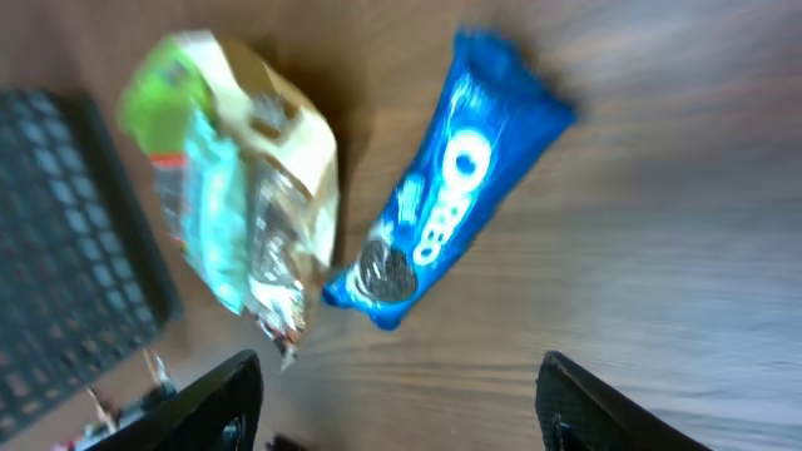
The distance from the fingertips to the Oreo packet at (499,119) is 5 inches.
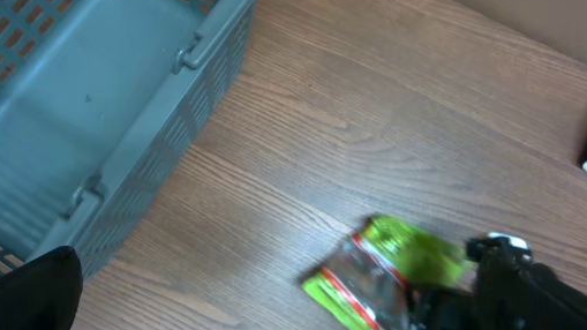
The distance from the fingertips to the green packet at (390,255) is 16 inches.
